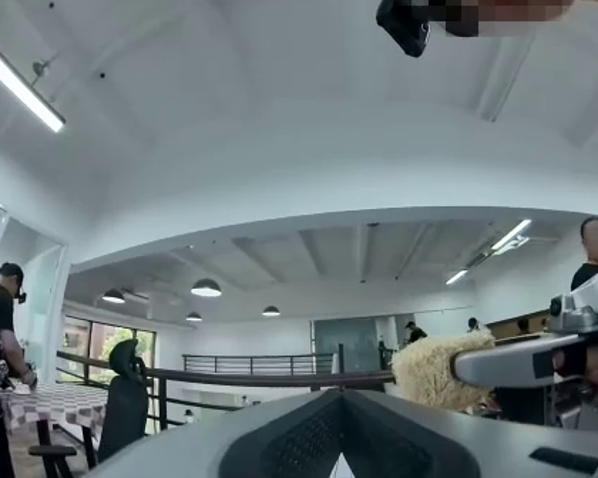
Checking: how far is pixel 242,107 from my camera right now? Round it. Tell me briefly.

Pixel 242,107 sits 254 cm from the camera.

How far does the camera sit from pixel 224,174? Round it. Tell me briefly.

The z-distance from the camera to pixel 224,174 is 216 cm.

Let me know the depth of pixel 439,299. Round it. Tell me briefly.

Pixel 439,299 lies at roughly 614 cm from the camera.

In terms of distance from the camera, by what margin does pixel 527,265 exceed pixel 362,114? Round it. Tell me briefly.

The difference in camera distance, pixel 527,265 minus pixel 362,114, is 162 cm.

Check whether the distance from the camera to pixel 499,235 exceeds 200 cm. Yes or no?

Yes.

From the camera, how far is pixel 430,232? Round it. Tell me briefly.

From the viewpoint of this photo, pixel 430,232 is 429 cm away.

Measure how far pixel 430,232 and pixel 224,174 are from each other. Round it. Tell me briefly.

distance from pixel 430,232 to pixel 224,174 is roughly 424 cm

